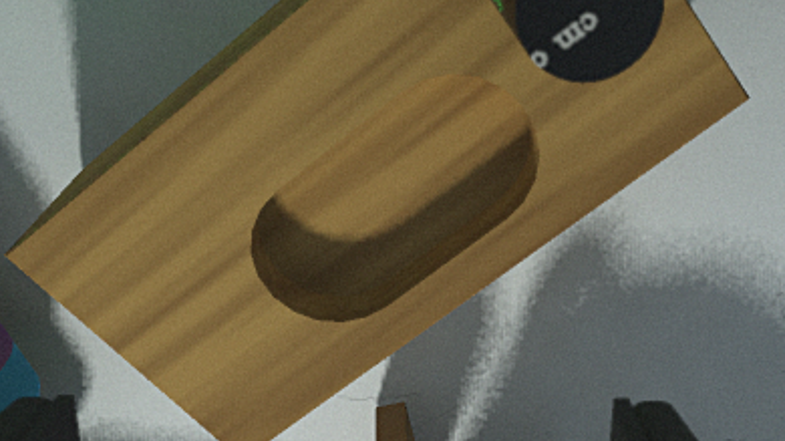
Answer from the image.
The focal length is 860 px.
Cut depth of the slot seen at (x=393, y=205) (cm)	1.1 centimetres
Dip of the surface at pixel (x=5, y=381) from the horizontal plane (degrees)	86°
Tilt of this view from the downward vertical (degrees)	24°
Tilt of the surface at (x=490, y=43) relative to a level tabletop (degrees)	0°
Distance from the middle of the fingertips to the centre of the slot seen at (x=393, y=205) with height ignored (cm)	0.7 centimetres
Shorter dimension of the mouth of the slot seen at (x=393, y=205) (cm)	3.3 centimetres
